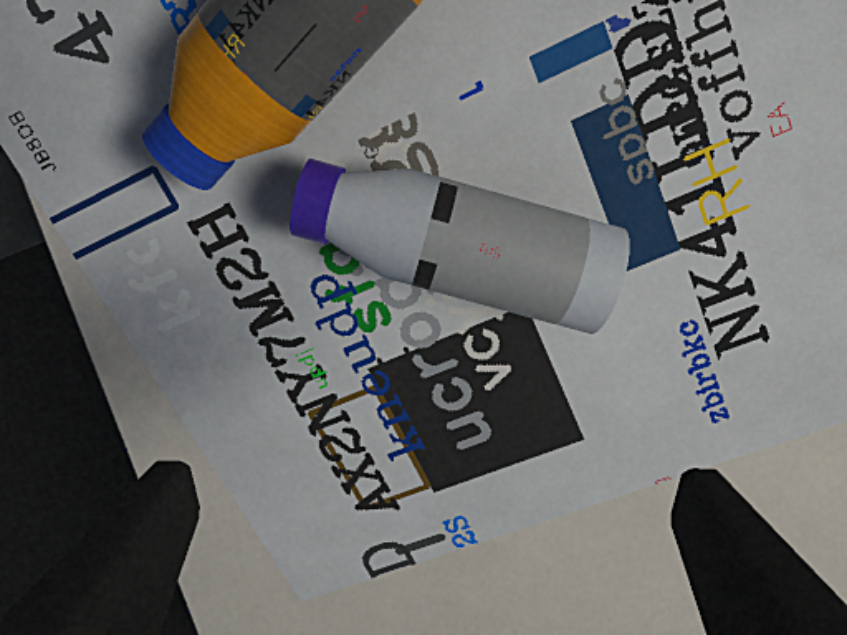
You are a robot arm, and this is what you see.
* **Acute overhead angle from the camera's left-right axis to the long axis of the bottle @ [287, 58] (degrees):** 44
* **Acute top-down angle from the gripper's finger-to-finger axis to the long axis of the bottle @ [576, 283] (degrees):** 15
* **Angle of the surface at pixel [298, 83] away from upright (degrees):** 49
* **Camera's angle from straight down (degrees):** 21
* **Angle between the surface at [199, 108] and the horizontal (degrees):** 28
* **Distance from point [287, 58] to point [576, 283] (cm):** 12
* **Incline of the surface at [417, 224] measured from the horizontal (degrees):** 18
